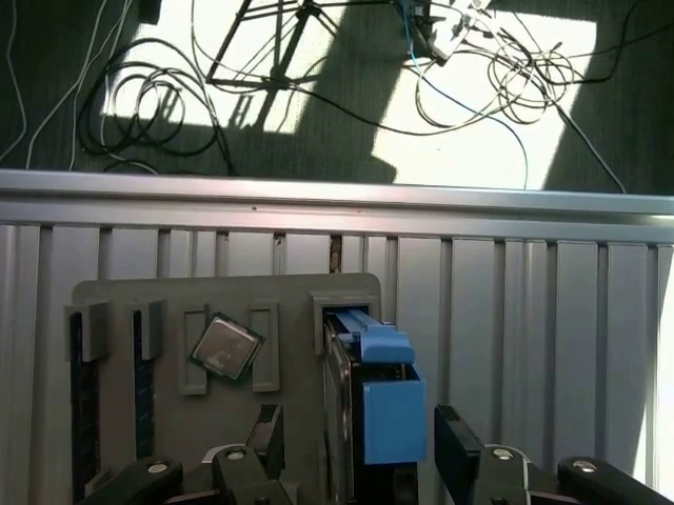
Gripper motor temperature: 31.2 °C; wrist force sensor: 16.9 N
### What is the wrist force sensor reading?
16.9 N

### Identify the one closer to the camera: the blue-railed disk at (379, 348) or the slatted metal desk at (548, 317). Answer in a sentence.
Of the two, the blue-railed disk at (379, 348) and the slatted metal desk at (548, 317), the one nearest the camera is the blue-railed disk.

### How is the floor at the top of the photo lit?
Bright patches of light wash out parts of the floor, while the rest lies in dark shadow.

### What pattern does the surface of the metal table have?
It has parallel ridges and grooves running along it like slats.

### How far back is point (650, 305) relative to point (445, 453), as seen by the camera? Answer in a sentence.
Point (650, 305) sits deeper in the scene than point (445, 453), by 7.3 in.

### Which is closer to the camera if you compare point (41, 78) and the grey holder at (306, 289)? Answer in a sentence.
Of point (41, 78) and the grey holder at (306, 289), nearest the camera position is the grey holder at (306, 289).

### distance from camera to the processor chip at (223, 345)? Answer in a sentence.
The distance between the camera and the processor chip at (223, 345) comes out to 10.6 in.

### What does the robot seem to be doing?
It seems to be inserting or removing a part with blue pieces at a slot in a grey holder.

